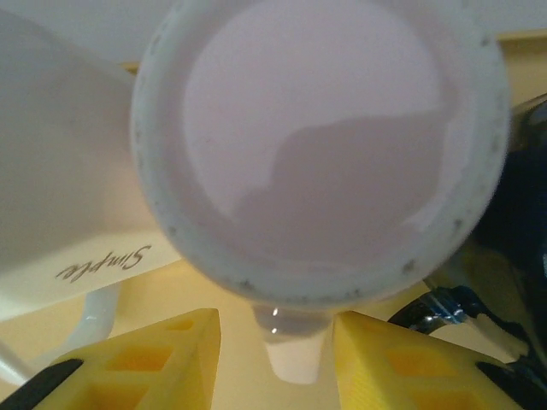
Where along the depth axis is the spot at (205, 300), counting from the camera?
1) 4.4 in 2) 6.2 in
2) 6.2 in
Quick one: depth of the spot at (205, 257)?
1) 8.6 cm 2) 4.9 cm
2) 4.9 cm
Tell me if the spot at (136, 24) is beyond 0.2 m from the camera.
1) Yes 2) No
2) No
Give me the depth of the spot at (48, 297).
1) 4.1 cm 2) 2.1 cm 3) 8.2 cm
3) 8.2 cm
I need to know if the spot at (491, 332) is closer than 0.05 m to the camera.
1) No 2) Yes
1) No
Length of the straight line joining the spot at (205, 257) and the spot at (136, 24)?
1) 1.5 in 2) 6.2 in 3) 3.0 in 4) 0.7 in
2) 6.2 in
